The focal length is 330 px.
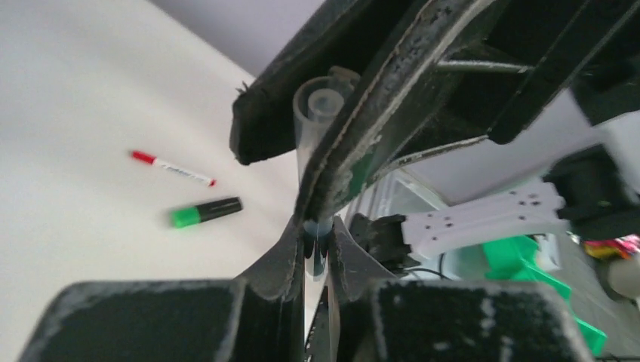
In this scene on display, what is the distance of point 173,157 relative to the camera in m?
0.501

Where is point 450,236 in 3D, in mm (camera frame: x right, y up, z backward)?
(171, -72, -430)

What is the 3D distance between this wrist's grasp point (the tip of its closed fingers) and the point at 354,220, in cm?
49.3

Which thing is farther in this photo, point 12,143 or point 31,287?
point 12,143

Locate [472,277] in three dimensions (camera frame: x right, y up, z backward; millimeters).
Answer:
(350, -223, -752)

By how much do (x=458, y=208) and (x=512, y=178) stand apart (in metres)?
0.392

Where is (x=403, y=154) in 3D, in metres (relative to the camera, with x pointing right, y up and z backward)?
(0.021, 0.007, -0.082)

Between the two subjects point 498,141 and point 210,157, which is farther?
point 210,157

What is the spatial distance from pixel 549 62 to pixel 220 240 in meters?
0.465

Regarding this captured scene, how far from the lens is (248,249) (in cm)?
50.0

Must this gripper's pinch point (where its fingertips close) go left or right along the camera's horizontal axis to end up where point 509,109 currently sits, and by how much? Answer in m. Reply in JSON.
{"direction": "right", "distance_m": 0.058}

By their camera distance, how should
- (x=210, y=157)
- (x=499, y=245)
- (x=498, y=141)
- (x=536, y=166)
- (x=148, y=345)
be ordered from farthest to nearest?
1. (x=499, y=245)
2. (x=536, y=166)
3. (x=210, y=157)
4. (x=498, y=141)
5. (x=148, y=345)

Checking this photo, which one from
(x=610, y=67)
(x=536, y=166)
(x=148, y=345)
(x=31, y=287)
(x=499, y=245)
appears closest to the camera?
(x=148, y=345)

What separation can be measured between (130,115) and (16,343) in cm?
31.5

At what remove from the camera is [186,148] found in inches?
20.44

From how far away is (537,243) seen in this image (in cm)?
85.7

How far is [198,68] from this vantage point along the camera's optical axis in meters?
0.605

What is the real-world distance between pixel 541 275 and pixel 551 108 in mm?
343

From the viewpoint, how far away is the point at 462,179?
787mm

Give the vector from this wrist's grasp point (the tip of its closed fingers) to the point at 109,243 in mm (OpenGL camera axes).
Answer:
(-267, -60, -257)

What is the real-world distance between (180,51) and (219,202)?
0.311 metres

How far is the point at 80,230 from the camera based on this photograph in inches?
15.60

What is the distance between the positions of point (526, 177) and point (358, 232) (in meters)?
0.399

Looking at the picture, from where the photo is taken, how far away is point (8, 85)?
42.6 centimetres

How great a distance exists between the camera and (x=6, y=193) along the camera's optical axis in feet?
1.229

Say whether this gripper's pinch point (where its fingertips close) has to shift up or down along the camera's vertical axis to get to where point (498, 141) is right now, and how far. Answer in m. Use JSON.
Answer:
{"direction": "up", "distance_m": 0.031}

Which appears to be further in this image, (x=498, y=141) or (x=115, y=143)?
(x=115, y=143)
